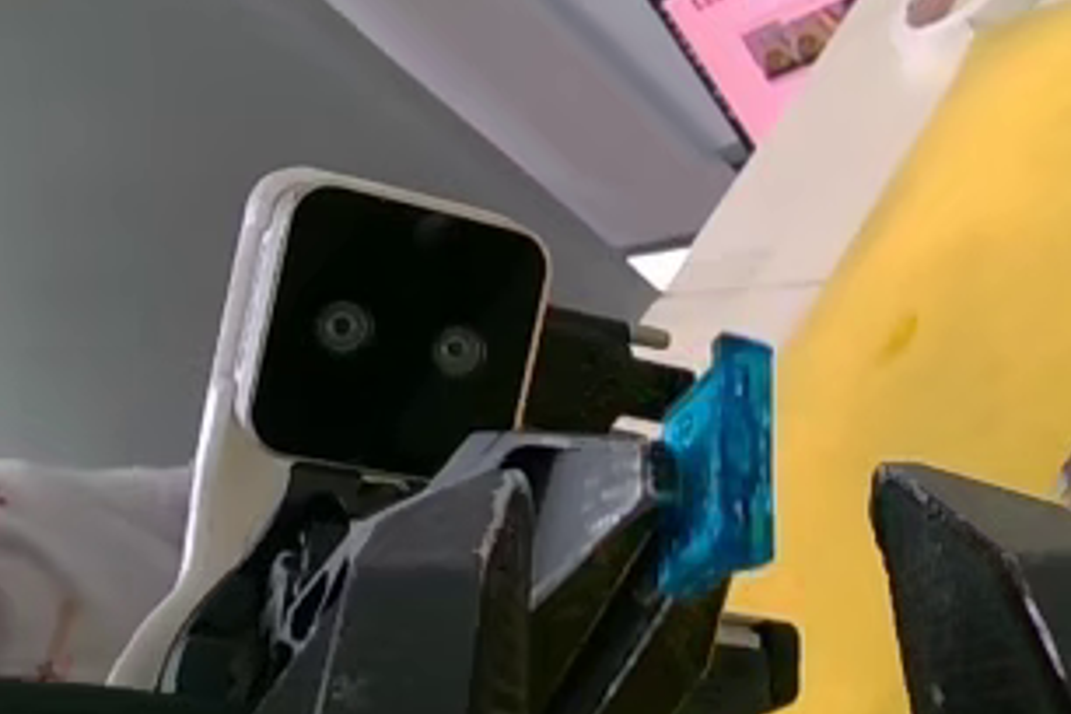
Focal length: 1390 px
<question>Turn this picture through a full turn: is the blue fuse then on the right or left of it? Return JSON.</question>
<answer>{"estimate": "right"}</answer>
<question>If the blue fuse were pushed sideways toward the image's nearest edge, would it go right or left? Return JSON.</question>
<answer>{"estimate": "right"}</answer>
